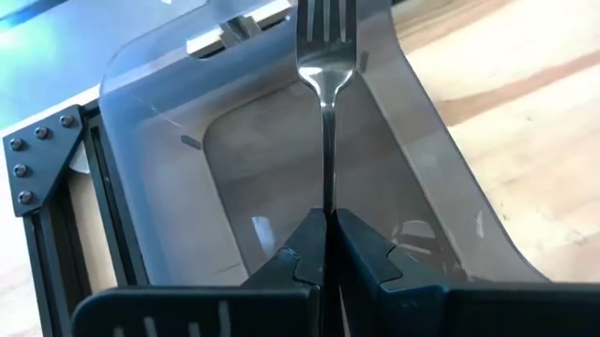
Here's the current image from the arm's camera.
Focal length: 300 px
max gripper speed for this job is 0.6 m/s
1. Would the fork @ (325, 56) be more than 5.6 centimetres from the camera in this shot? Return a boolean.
True
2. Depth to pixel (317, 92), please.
Around 11.8 centimetres.
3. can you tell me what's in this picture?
a black gripper is holding a metal fork upright over a clear plastic bin, with a black metal frame off to the left.
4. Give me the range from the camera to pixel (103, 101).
20.8 centimetres or so.
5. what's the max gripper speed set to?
0.6 m/s
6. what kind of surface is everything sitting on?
it looks like a light wooden surface with visible grain.
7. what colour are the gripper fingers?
black
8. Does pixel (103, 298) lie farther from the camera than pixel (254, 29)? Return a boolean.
False
